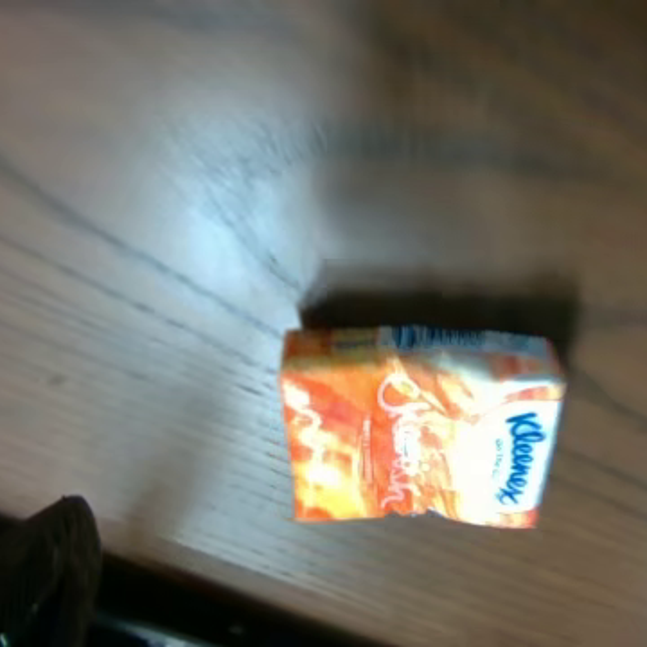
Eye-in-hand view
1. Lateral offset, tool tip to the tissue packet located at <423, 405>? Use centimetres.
right 1.1 centimetres
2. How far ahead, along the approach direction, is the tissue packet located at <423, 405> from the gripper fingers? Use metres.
0.059 metres
